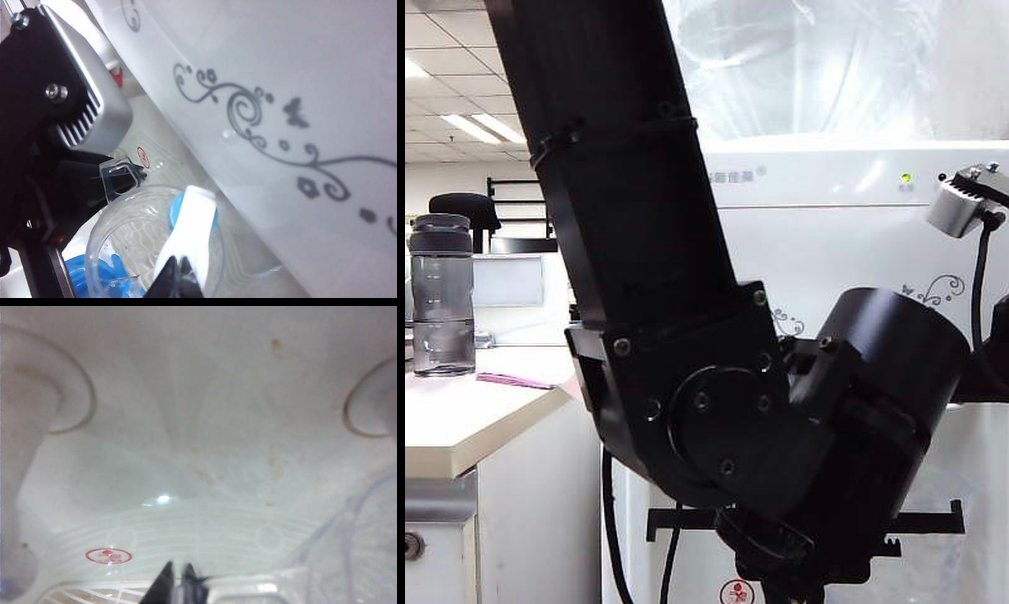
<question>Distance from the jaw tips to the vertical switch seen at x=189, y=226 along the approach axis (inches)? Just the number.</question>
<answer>0.9</answer>
